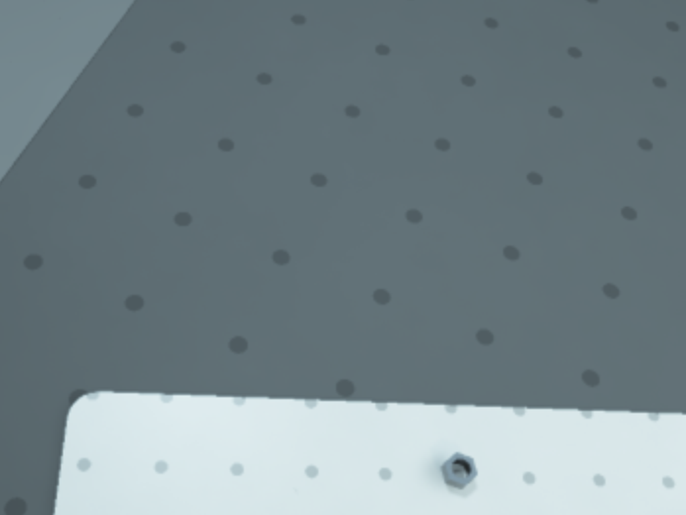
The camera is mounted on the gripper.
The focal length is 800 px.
Q1. depth of the nut at 466,464
[inches]
A1. In this image, the depth of the nut at 466,464 is roughly 13.2 in.

Q2. depth of the surface at 175,457
[inches]
A2. In this image, the depth of the surface at 175,457 is roughly 12.7 in.

Q3. depth of the surface at 561,297
[inches]
A3. In this image, the depth of the surface at 561,297 is roughly 15.7 in.

